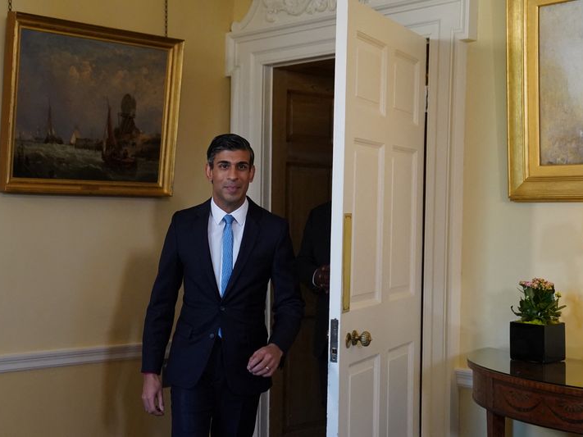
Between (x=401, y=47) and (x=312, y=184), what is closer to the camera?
(x=401, y=47)

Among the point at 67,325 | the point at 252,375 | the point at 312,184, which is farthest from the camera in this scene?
the point at 312,184

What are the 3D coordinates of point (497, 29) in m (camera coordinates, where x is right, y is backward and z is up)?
(0.99, -4.00, 0.91)

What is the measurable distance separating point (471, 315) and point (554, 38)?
1355 millimetres

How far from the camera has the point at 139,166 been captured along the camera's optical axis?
4.52m

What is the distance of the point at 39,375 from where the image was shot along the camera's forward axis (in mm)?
4220

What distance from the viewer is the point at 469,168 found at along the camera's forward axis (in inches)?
160

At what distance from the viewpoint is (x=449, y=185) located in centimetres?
405

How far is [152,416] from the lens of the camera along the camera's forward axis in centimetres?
469

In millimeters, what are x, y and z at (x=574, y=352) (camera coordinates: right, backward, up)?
(1265, -3710, -598)

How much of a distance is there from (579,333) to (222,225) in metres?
1.67

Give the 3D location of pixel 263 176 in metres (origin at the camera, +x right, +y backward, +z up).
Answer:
(-0.17, -4.96, 0.25)

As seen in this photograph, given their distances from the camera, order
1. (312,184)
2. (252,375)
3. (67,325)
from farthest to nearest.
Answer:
(312,184), (67,325), (252,375)

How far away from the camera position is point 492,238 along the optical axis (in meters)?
3.99

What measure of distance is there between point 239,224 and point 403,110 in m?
0.96

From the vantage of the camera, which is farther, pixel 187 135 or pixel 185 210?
pixel 187 135

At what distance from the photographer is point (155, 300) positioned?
3718 mm

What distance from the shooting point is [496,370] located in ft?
11.2

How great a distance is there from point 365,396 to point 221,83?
2.30m

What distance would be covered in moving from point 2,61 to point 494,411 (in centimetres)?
283

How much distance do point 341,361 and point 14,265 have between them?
1.82m

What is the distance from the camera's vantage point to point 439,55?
4.09m

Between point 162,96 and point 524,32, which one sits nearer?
point 524,32
